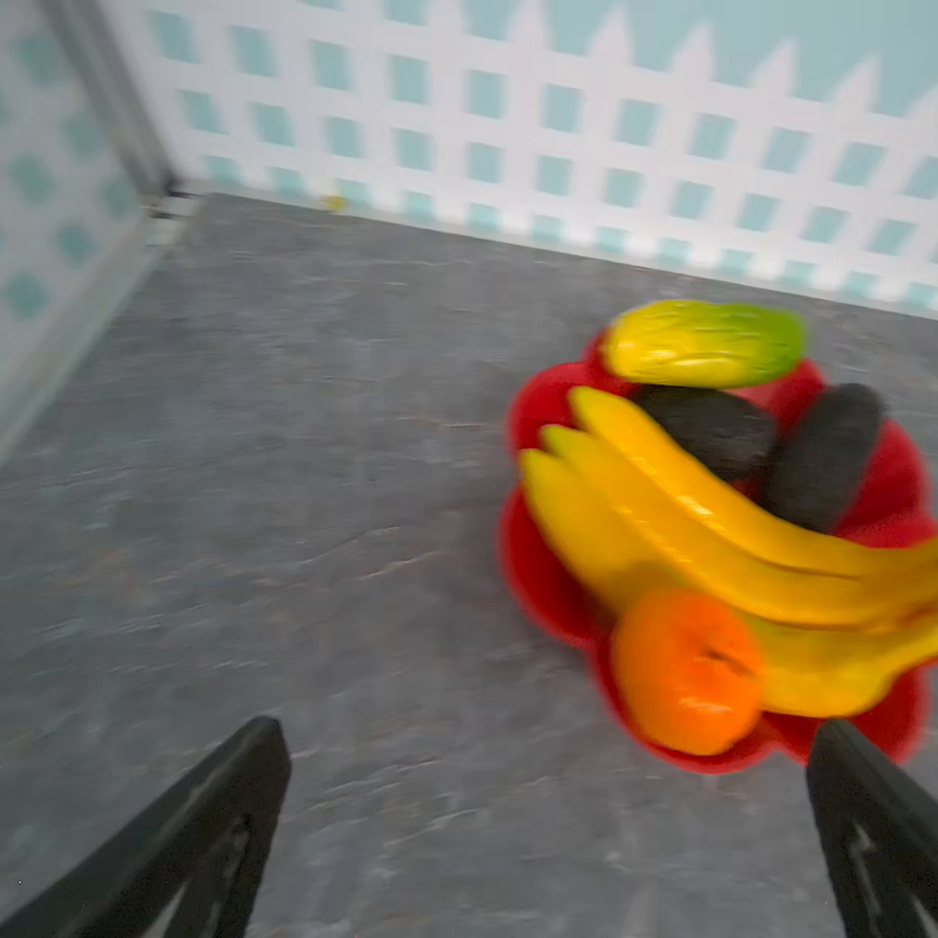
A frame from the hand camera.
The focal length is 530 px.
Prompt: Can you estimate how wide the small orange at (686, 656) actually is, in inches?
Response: About 2.2 inches

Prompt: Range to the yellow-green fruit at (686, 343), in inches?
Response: About 12.0 inches

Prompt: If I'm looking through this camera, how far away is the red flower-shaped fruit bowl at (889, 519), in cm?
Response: About 30.6 centimeters

